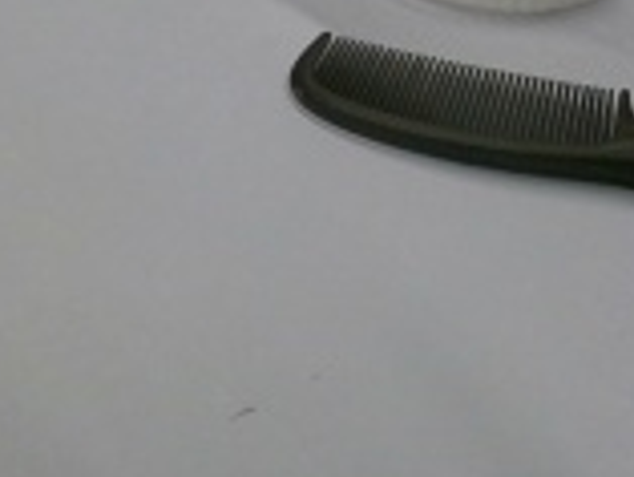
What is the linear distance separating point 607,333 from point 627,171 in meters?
0.059

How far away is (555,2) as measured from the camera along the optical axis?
0.332 meters

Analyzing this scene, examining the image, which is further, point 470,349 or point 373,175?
point 373,175

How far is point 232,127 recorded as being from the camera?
0.891 ft

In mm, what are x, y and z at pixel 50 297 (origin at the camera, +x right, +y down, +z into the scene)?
(-67, 15, 216)

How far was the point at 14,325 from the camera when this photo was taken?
0.681 ft

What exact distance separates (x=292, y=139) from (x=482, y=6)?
10.8 centimetres

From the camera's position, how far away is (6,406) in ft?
0.630

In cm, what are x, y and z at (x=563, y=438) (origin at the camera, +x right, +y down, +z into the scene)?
(5.3, 4.3, 20.4)

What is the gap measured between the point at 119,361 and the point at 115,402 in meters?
0.011

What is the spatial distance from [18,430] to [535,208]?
0.153 metres

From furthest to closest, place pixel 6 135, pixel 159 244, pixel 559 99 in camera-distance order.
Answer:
pixel 559 99
pixel 6 135
pixel 159 244

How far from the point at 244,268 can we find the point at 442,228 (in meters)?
0.057

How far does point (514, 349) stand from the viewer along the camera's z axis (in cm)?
22.0

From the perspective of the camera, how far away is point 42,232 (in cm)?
23.1

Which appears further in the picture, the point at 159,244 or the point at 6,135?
the point at 6,135

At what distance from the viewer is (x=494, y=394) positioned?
8.30 inches

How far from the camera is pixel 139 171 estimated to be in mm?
252

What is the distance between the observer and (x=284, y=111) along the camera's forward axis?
0.918 feet

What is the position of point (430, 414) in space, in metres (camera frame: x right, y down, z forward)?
(0.024, 0.039, 0.204)

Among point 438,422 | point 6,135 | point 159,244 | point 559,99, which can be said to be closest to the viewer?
point 438,422

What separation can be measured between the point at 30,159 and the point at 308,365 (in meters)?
0.105
